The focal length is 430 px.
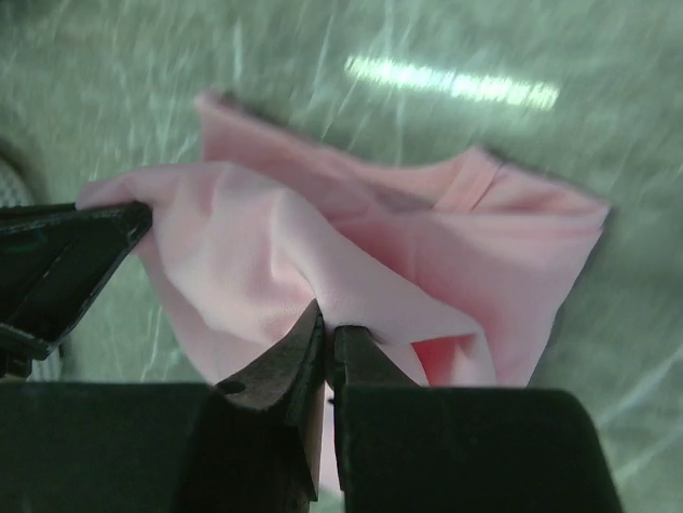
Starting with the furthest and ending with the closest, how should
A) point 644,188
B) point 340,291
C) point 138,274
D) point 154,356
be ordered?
point 154,356
point 138,274
point 644,188
point 340,291

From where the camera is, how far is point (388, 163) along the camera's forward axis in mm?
206

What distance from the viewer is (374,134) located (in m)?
0.206

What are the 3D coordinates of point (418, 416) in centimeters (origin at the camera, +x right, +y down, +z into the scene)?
(0.6, 1.2, 3.2)

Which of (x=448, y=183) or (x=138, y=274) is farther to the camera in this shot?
(x=138, y=274)

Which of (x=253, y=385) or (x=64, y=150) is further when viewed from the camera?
(x=64, y=150)

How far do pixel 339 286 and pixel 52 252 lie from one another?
0.509ft

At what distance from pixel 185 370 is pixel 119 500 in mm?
384

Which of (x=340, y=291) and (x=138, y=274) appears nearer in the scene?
(x=340, y=291)

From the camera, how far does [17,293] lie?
19.5cm

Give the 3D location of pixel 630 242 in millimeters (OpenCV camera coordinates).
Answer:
(109, -5, 156)

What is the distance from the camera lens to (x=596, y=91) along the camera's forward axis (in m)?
0.150

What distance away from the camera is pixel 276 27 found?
0.730 feet

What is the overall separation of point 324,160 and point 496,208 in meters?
0.092

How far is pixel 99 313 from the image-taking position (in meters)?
0.458

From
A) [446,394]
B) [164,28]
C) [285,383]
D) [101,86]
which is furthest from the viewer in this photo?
[101,86]

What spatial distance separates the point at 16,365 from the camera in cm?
18.9

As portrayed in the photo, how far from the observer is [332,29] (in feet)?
0.669

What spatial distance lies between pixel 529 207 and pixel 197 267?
14.8 cm

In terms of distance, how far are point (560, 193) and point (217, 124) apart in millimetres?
190

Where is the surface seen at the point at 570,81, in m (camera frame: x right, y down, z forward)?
(0.084, -0.065, 0.154)

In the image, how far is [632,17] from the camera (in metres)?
0.138

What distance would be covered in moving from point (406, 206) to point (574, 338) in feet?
0.305
